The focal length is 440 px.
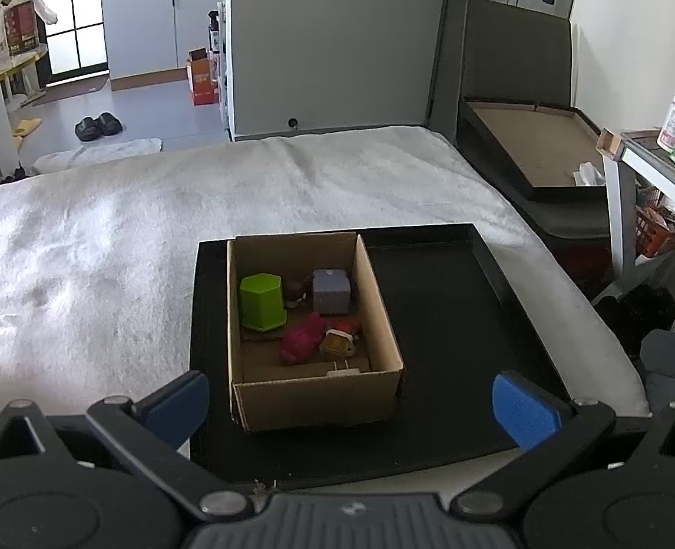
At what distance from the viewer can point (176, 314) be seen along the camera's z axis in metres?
0.48

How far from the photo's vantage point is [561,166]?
82.7 centimetres

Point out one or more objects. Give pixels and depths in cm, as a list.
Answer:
- black tray (452, 325): 49.2 cm

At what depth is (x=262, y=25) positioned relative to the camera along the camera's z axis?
1392mm

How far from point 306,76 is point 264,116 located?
0.761ft

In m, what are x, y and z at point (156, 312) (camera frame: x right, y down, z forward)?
(-0.210, 0.045, 0.478)

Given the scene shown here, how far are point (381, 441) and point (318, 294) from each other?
165 millimetres

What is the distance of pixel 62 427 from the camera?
76 millimetres

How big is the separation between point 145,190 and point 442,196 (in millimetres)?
505

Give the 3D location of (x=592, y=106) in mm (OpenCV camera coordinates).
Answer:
(663, -436, 937)

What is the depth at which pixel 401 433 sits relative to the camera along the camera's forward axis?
1.267 ft

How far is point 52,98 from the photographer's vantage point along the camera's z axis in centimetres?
227.0

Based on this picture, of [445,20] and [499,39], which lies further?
[445,20]

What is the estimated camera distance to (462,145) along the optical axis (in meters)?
0.94

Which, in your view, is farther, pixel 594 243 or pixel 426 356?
pixel 594 243

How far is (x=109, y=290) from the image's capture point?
0.50 m

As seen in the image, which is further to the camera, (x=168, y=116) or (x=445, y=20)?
(x=168, y=116)

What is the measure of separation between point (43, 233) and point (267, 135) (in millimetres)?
1235
